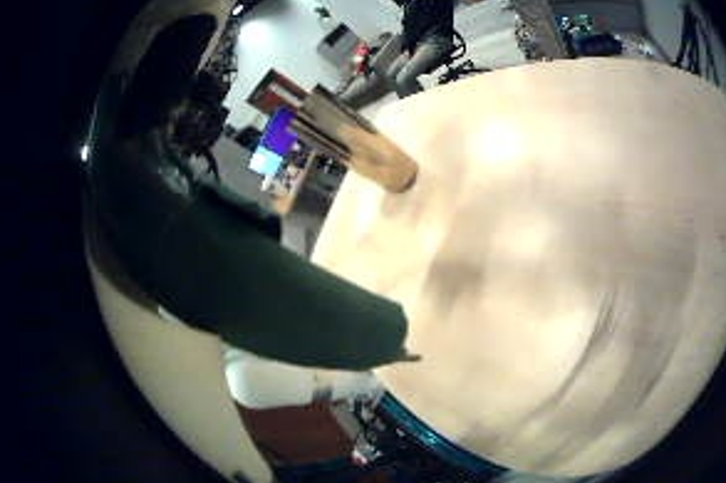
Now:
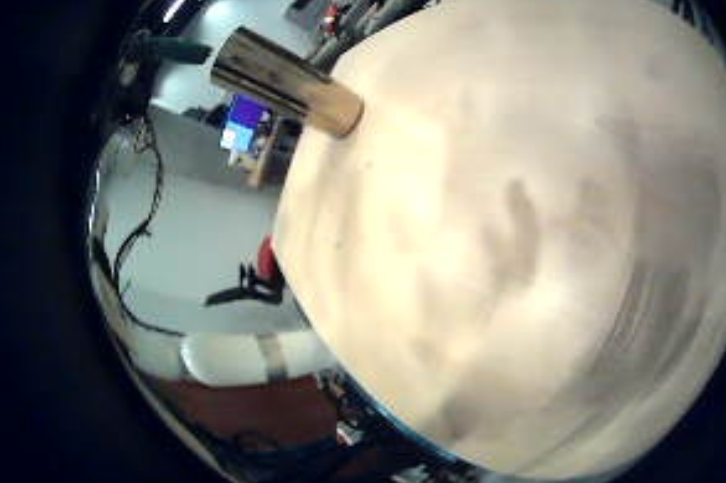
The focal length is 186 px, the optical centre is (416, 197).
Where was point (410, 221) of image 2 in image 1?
[468, 273]
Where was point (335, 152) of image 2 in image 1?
[388, 206]
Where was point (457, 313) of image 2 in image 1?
[503, 336]
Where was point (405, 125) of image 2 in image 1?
[461, 196]
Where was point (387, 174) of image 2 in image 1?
[447, 234]
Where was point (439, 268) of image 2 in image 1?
[491, 306]
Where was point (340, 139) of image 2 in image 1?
[394, 195]
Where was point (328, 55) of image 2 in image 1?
[355, 94]
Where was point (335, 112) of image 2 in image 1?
[395, 173]
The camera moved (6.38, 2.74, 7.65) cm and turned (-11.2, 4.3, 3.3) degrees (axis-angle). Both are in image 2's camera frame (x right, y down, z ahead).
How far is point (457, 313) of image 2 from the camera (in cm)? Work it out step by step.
Same point in image 1: (503, 336)
Lens distortion: too large to triangulate
Depth ~ 13.8 cm
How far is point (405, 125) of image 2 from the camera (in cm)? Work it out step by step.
Same point in image 1: (461, 196)
Lens distortion: small
Without the rotation = (461, 196) rotated by (11.2, -4.3, -3.3) degrees = (446, 157)
Parallax in x = 446 - 405 = 41 px
Pixels from centre = 446 - 416 = 30 px
Depth = (focal length * move right - pixels from centre * move ahead) / parallax = (186 * 6.38 - 30 * 7.65) / 41 = (1186.68 - 229.5) / 41 = 957.18 / 41 = 23.3 cm
